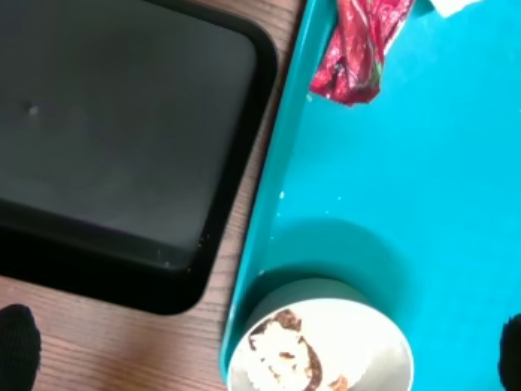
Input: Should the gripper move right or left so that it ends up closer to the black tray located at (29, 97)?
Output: Left.
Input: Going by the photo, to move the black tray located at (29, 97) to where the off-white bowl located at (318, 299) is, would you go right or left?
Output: Right.
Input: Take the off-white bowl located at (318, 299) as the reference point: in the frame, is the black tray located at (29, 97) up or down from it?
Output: Up.
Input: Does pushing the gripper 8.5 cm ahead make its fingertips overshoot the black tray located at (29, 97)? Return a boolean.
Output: False
